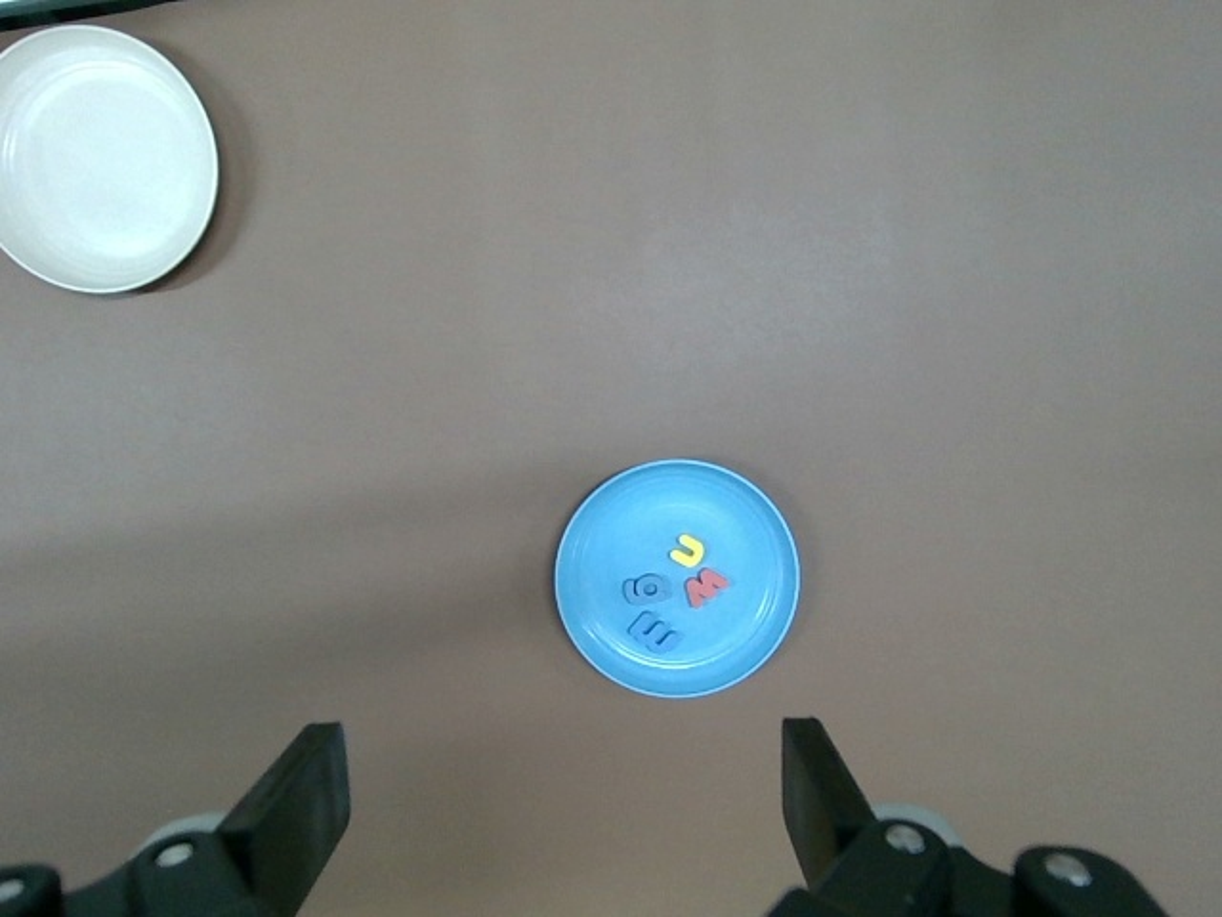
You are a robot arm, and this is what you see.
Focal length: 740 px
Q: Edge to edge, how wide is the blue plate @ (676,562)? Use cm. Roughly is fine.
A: 20 cm
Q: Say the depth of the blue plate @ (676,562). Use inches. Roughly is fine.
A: 24 in
